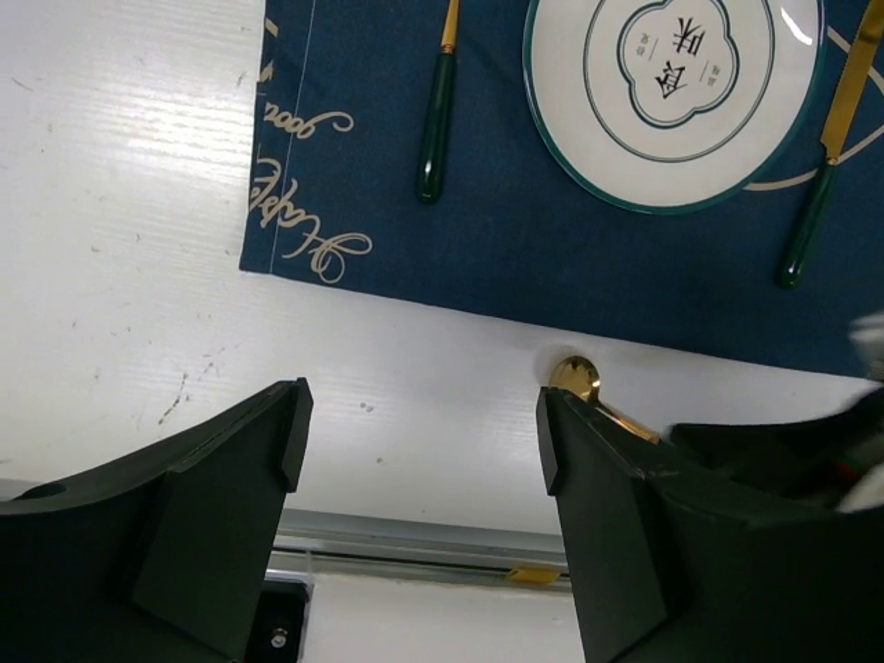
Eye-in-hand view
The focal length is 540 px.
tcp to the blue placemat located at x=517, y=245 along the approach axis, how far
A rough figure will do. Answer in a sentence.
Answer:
Looking down the gripper's axis, the fingertips are behind the blue placemat located at x=517, y=245 by 180 mm.
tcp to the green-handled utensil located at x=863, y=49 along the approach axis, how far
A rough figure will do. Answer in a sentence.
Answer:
Looking down the gripper's axis, the fingertips are behind the green-handled utensil located at x=863, y=49 by 268 mm.
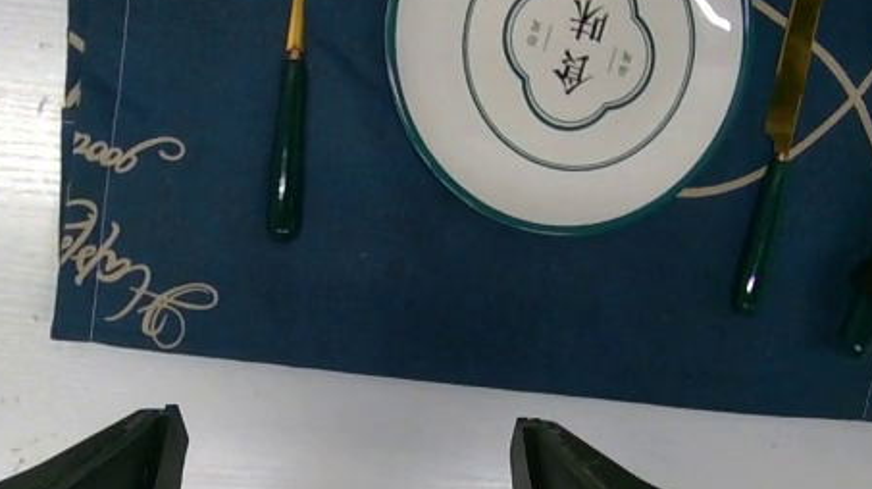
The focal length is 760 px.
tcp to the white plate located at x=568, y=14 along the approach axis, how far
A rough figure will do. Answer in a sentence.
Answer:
Looking down the gripper's axis, the fingertips are behind the white plate located at x=568, y=14 by 274 mm.
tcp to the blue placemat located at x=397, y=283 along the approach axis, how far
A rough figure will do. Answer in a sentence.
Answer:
Looking down the gripper's axis, the fingertips are behind the blue placemat located at x=397, y=283 by 184 mm.
